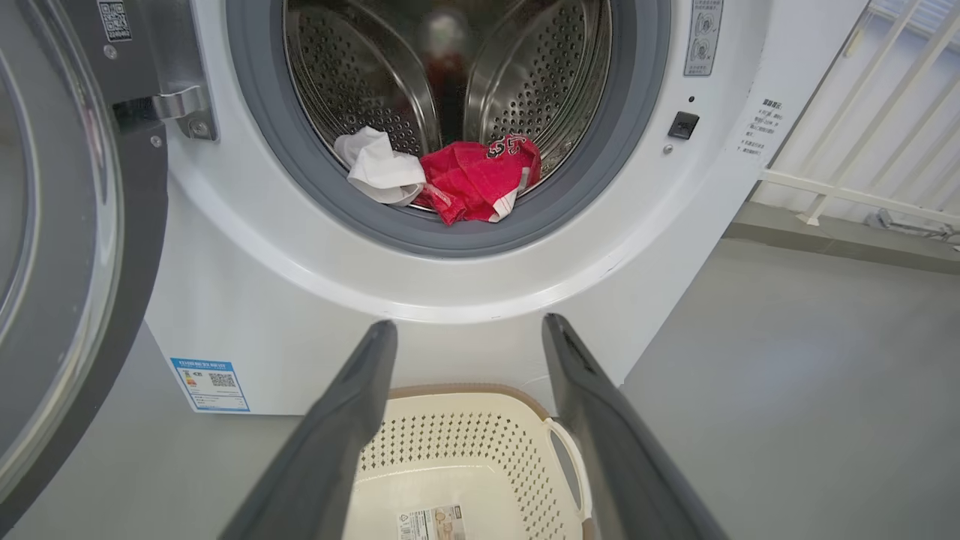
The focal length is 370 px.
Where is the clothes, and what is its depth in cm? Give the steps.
Position in the image: (465, 180)
Opposite edges: (423, 189), (539, 173)
Size in the image = √((539 − 423)² + (189 − 173)²) = 117 px
True size ≈ 12.5 cm
Distance = focal length × true size / size in the image = 370 × 12.5 / 117 = 39.5 cm
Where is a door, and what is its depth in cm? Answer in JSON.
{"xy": [143, 247], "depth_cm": 23.0}
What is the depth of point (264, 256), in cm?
32.0
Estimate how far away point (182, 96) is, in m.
0.235
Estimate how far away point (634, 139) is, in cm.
31.0
